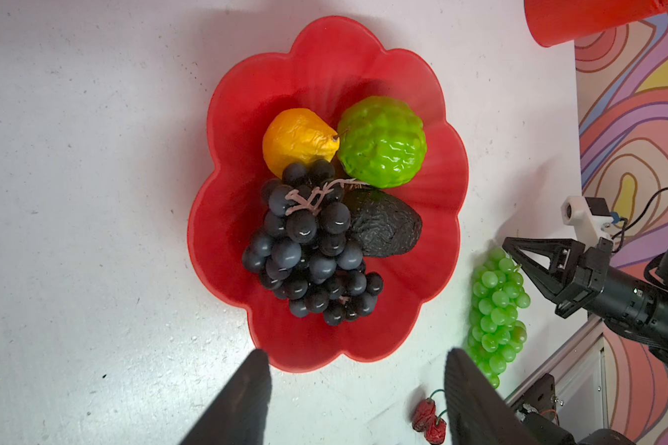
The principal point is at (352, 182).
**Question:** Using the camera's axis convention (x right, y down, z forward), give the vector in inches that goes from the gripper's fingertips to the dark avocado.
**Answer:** (1.0, -0.7, 6.9)

